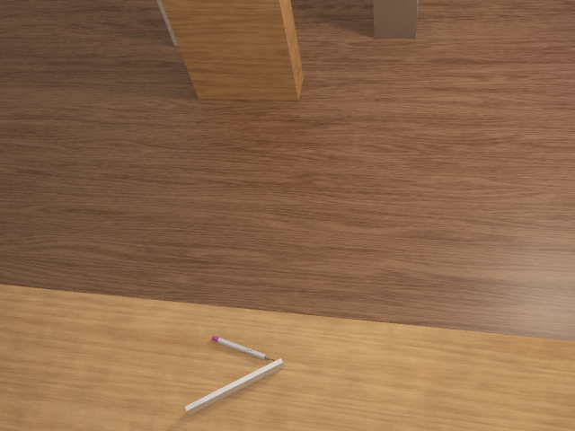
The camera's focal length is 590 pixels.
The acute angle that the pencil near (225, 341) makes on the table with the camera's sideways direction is 23°.
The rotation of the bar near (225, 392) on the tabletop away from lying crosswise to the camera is 25°.
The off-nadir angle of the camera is 35°.
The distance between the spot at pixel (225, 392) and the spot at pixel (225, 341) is 9.9 centimetres.
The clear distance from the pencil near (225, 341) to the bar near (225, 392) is 0.8 centimetres.
